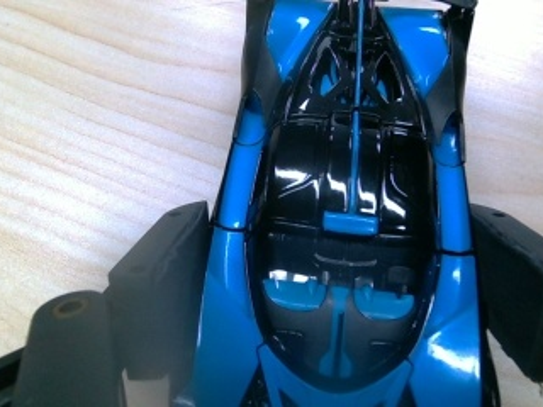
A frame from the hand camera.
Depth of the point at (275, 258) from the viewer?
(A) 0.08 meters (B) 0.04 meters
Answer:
A
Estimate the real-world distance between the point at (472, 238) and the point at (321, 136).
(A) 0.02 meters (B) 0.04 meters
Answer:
B
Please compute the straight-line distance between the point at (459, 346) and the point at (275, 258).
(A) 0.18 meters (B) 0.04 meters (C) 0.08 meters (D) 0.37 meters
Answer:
B
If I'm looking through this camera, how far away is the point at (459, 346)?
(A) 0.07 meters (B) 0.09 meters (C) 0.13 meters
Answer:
A
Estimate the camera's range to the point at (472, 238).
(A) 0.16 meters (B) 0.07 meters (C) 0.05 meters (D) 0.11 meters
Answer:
B
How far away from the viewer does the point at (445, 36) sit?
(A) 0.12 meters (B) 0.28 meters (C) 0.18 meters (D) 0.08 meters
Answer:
D
